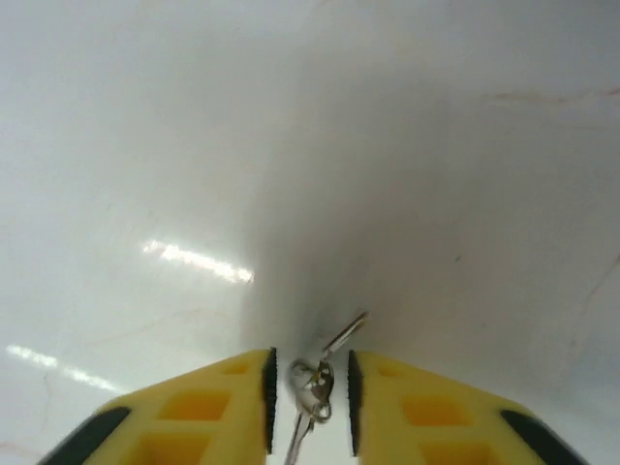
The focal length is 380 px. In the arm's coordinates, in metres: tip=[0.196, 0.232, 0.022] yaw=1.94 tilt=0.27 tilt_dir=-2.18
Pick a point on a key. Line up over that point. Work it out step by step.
Key: at (313, 386)
Spot straight below the gripper: (318, 350)
Gap right in the picture ≈ -0.002 m
Gap up in the picture ≈ -0.010 m
Picture right, in the arm's axes = (cos(yaw), sin(yaw)) = (cos(1.94), sin(1.94)) = (-0.361, 0.933)
Picture up, in the arm's axes = (-sin(yaw), cos(yaw)) = (-0.933, -0.361)
Move = gap right * picture right + gap up * picture up = -0.002 * (-0.361, 0.933) + (-0.010) * (-0.933, -0.361) = (0.010, 0.002) m
Target = tip + move = (0.196, 0.232) + (0.010, 0.002) = (0.206, 0.234) m
Length of the move = sqrt(0.010^2 + 0.002^2) = 0.010 m
Already lined up (within 0.02 m)? 0.010 < 0.02, so yes
